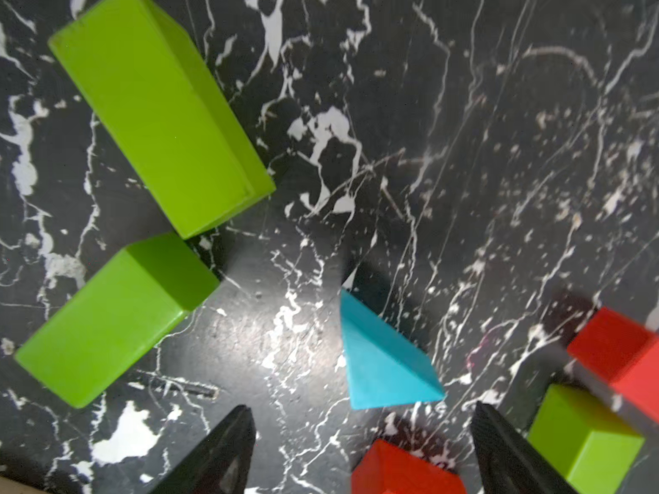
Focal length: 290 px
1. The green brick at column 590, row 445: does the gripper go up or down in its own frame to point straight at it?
down
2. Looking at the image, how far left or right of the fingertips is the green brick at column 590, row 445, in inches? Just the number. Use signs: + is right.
4.0
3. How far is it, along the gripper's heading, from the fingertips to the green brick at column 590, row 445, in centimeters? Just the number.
1.9
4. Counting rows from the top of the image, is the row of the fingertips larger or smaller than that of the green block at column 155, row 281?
larger
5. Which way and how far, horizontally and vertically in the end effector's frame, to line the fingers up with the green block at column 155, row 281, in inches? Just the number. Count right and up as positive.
(-2.9, 1.4)
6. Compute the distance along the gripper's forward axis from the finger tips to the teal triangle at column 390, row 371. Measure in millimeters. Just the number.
19
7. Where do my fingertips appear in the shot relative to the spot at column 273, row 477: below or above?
above
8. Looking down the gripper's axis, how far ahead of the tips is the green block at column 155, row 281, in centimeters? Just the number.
2.1
